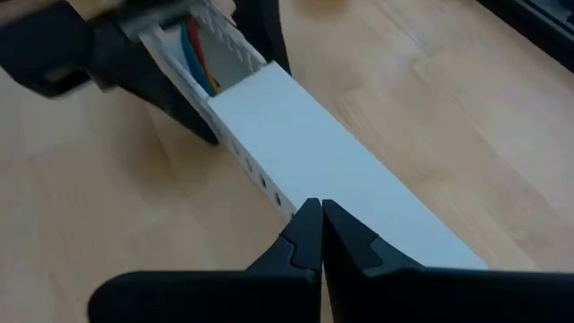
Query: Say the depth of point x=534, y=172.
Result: About 21 centimeters.
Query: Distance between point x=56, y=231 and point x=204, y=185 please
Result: About 9 centimeters.
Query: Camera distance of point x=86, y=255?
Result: About 17 centimeters.
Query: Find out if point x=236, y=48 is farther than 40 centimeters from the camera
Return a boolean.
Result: False
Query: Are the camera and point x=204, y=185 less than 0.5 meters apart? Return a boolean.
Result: True
